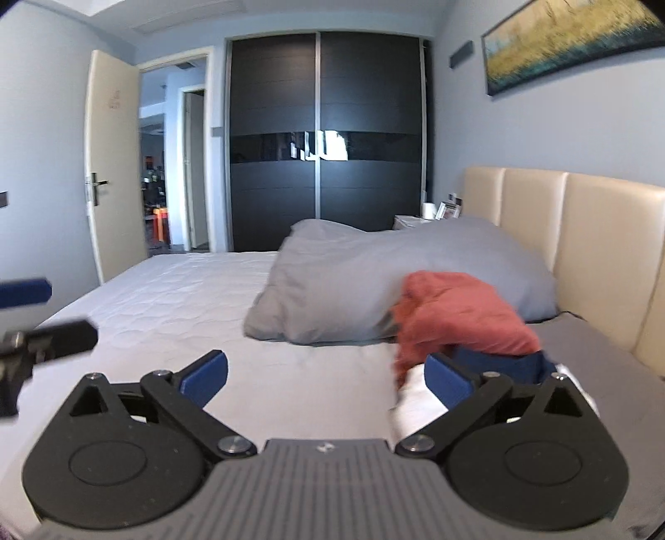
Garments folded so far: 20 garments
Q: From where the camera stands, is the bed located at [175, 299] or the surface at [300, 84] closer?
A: the bed located at [175, 299]
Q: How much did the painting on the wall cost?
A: Can't tell from the photo
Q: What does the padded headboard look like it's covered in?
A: Leather or faux leather
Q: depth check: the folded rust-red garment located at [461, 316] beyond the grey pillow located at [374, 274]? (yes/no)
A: no
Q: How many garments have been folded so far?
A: So far, 20 garments have been folded.
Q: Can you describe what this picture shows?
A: A gripper is held over a bed with a grey pillow and a small pile of cloth items, in a bedroom with a dark wardrobe and an open door.
